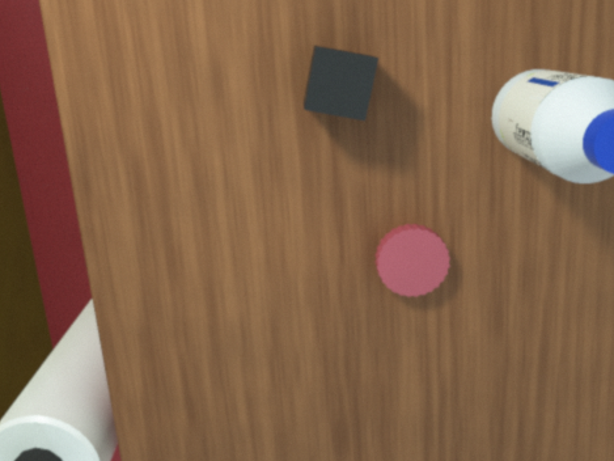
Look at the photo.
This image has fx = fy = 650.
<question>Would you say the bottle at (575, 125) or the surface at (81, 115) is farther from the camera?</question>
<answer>the surface at (81, 115)</answer>
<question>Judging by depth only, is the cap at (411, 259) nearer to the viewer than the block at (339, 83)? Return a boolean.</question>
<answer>false</answer>
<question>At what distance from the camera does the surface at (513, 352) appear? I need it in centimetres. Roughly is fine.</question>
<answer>48 centimetres</answer>
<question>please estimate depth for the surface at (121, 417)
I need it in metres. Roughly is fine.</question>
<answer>0.49 metres</answer>
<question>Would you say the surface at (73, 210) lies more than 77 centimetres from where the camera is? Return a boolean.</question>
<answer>true</answer>
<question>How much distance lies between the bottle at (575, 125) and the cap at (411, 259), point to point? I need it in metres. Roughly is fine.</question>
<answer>0.15 metres</answer>
